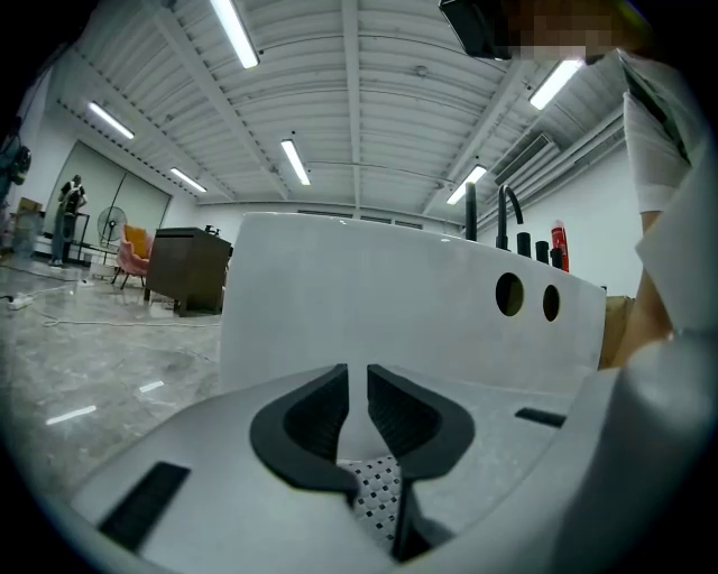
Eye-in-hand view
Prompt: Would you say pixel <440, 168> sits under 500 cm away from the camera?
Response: Yes

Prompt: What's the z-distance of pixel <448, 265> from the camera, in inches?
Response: Around 13.1 in

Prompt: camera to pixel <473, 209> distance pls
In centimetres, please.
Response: Around 37.5 cm

